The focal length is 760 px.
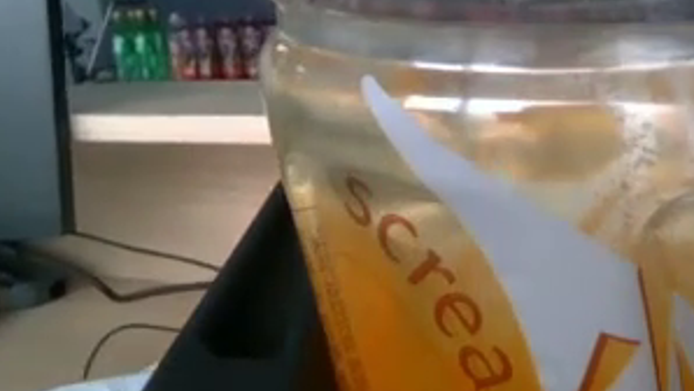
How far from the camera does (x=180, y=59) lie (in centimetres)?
211.0

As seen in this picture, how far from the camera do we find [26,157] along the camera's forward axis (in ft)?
1.774

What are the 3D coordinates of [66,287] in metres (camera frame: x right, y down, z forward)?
(-0.240, 0.080, 0.731)

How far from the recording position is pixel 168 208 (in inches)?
27.38

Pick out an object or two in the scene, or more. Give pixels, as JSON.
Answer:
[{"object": "bottle", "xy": [562, 87]}]

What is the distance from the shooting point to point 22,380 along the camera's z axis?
589 mm

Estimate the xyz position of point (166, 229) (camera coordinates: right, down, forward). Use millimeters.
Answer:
(-151, 29, 701)

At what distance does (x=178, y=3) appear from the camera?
2.266 metres

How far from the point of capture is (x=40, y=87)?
531 millimetres

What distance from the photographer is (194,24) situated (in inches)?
84.15

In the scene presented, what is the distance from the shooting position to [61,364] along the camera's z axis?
0.604 meters
